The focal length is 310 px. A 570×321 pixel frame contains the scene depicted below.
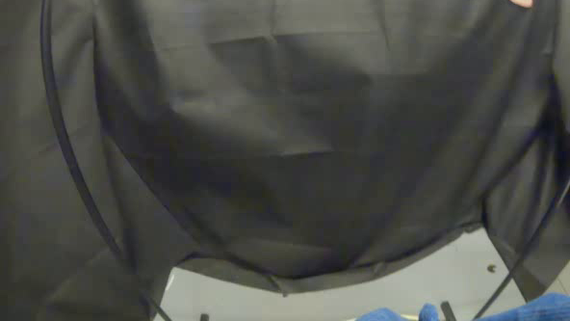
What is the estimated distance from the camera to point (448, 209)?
955 millimetres

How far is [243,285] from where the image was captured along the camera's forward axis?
1082mm

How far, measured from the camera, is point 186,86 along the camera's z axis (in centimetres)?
81.0

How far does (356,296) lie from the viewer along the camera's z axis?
3.253 ft

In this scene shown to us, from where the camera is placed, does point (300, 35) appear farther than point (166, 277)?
No

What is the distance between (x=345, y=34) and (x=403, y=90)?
0.229m

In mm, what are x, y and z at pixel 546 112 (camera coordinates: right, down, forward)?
(912, -219, 792)

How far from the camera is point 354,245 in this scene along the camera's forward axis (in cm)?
101.8

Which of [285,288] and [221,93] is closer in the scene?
[221,93]

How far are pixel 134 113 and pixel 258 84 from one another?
0.410m

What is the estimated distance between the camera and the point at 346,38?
2.349ft

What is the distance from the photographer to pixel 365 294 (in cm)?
99.2

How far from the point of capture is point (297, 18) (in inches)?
28.20

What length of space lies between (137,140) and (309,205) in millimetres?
596

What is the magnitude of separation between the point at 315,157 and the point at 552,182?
96.2cm

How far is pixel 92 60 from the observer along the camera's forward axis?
82.7cm

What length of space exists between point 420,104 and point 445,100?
0.080 m

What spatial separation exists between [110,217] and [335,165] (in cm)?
76.1

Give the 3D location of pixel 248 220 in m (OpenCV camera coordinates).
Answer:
(-0.122, 0.218, 0.984)

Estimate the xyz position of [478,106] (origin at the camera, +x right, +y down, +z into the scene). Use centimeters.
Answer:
(56.7, -19.5, 77.8)

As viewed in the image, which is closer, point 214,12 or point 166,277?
point 214,12
